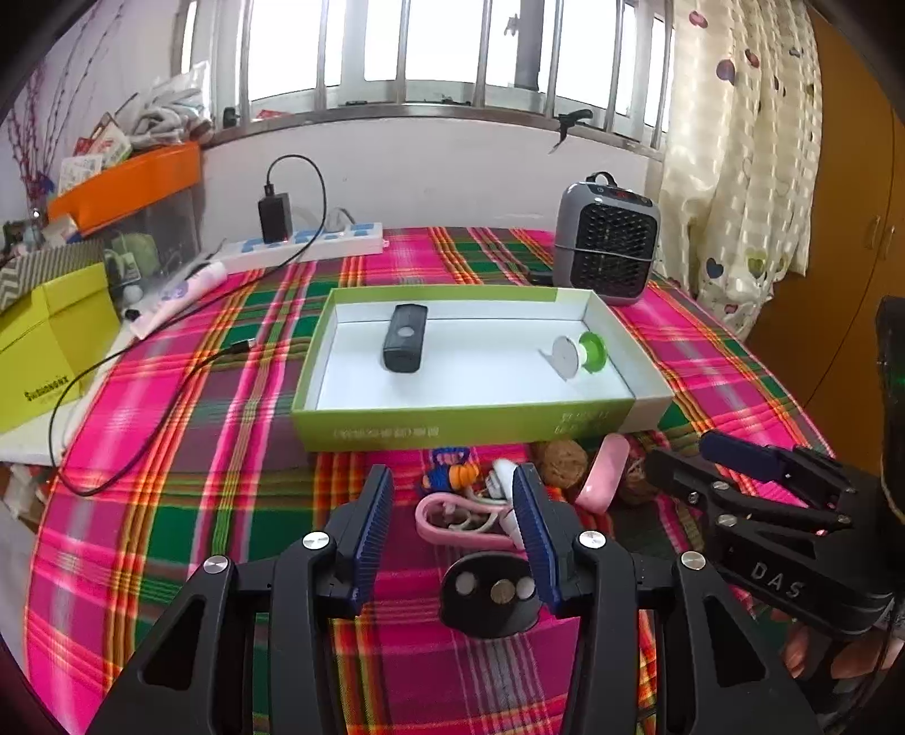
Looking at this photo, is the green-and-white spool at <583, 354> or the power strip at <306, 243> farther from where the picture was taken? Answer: The power strip.
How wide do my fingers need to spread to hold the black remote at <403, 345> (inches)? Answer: 1.1 inches.
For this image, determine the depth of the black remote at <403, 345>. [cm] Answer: 23.8 centimeters.
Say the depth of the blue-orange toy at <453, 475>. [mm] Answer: 168 millimeters.
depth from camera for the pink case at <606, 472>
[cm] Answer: 16.9 centimeters.
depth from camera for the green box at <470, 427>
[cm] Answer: 19.1 centimeters.
